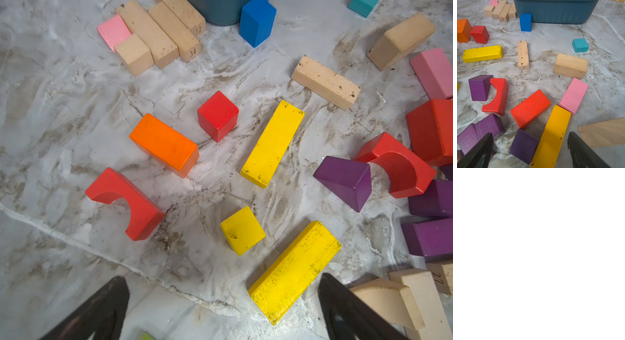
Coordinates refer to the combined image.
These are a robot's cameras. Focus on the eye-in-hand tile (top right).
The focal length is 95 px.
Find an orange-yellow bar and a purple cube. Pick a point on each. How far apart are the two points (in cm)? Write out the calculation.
Orange-yellow bar: pixel (552, 134), depth ≈ 14.2 cm
Purple cube: pixel (523, 145), depth ≈ 12.4 cm
Offset in the image plane ≈ 4.3 cm
Depth offset = 14.2 - 12.4 = 1.8 cm
Total distance = √(offset in the image plane² + depth offset²) = √(4.3² + 1.8²) = 4.7 cm
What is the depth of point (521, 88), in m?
0.20
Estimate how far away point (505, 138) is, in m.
0.15
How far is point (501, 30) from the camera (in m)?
0.28
